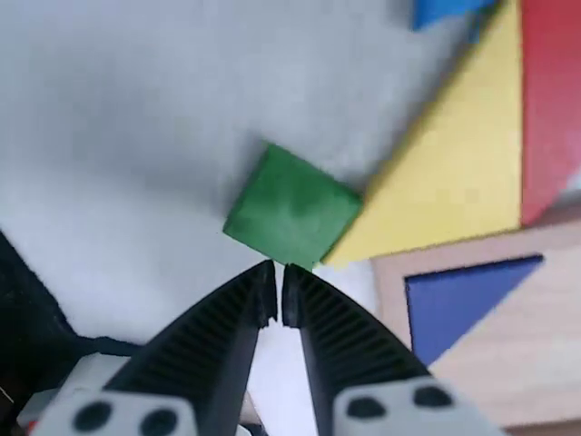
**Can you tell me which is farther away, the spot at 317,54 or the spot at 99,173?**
the spot at 99,173

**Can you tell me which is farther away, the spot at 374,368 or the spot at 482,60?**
the spot at 482,60

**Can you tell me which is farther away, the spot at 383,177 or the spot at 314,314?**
the spot at 383,177

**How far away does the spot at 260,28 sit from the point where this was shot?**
approx. 11.4 cm

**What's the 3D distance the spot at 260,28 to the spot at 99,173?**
approx. 7.1 cm

